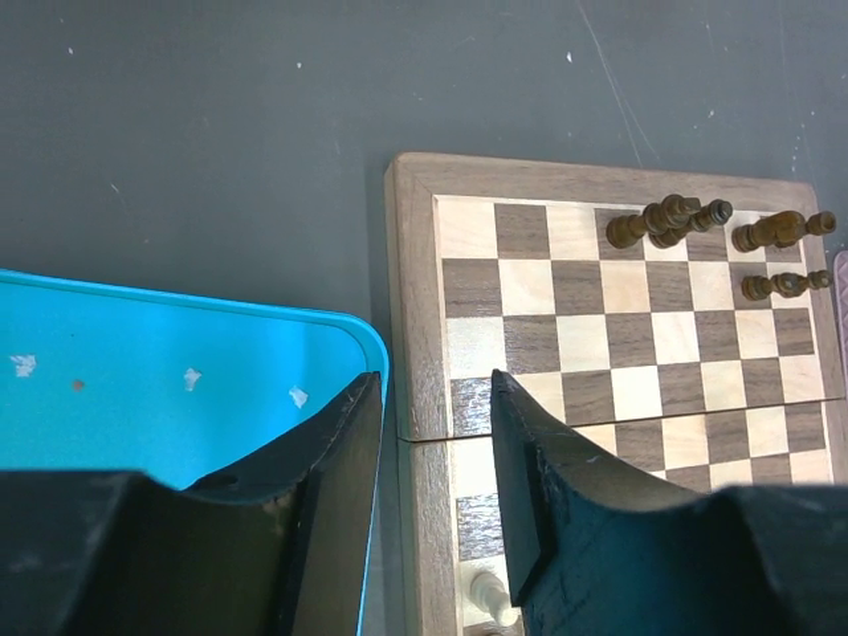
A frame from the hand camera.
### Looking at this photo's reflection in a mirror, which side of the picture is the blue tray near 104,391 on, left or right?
Right

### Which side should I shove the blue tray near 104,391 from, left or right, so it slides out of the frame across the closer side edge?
Right

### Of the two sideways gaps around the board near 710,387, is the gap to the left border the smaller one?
No

